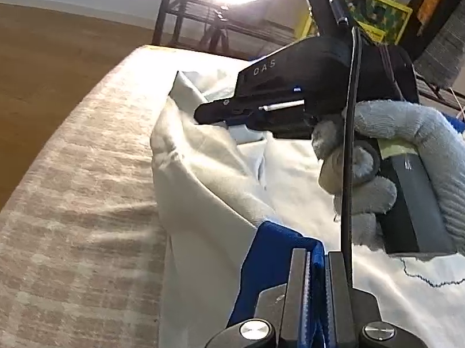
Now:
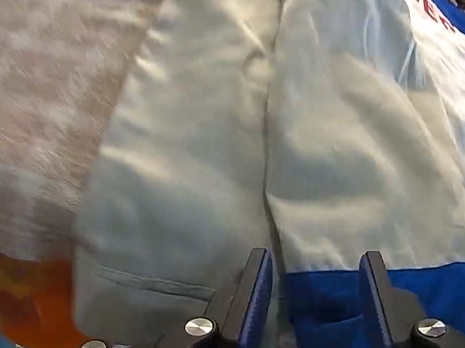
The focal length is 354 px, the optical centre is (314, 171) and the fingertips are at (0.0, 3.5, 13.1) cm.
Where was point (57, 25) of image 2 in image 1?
[94, 291]
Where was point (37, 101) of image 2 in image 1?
out of view
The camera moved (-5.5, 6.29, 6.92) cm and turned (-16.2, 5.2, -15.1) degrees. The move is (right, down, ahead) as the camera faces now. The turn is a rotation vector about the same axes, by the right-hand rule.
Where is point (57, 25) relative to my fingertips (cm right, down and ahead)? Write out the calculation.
Match in image 1: (94, 291)
Lens distortion: too large to triangulate
Depth ~ 14.7 cm
Right of the camera ~ -14.4 cm
Down from the camera ~ -8.2 cm
From the fingertips = (right, down, depth) - fingertips = (-14.4, -8.2, 14.7) - (0.0, 3.5, 13.1) = (-14.4, -11.7, 1.6) cm
Between the fingers? no
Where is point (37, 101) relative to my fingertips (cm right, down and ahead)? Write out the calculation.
Match in image 1: out of view, so can't triangulate
Depth ~ 12.6 cm
Right of the camera ~ -13.0 cm
Down from the camera ~ -3.3 cm
From the fingertips = (right, down, depth) - fingertips = (-13.0, -3.3, 12.6) - (0.0, 3.5, 13.1) = (-13.0, -6.8, -0.5) cm
Between the fingers? no
